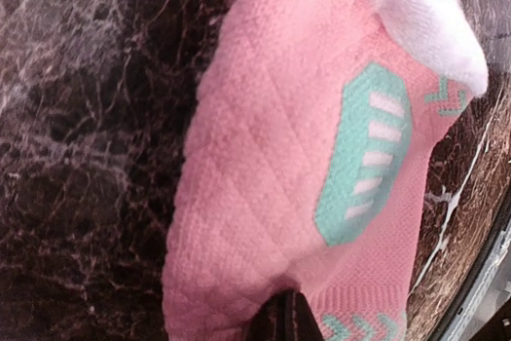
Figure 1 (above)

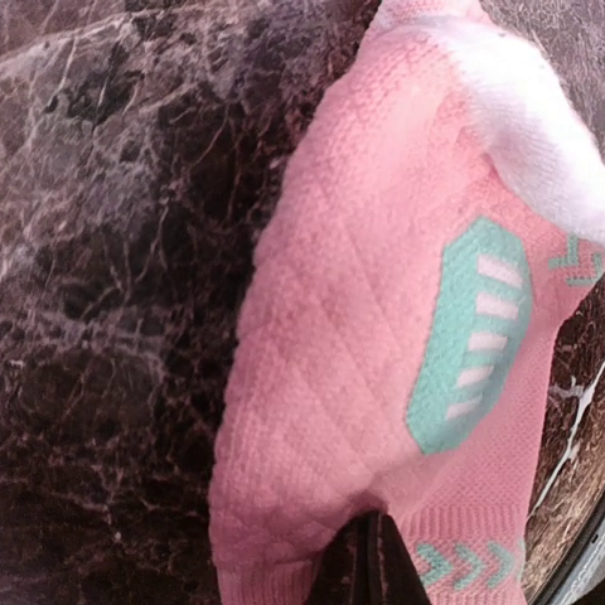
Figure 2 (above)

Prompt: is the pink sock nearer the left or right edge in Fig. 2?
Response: Right.

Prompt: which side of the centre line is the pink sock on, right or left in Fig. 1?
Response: Right.

